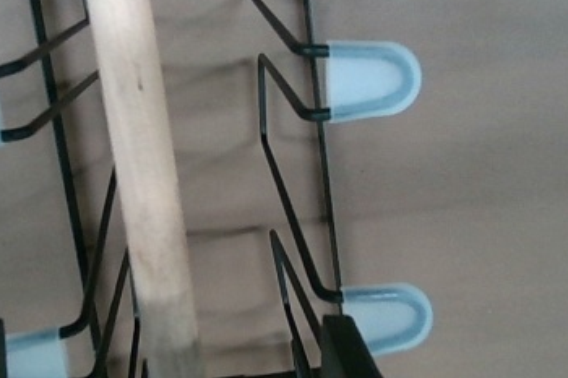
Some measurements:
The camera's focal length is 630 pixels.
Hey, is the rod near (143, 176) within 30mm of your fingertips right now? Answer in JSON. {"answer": false}
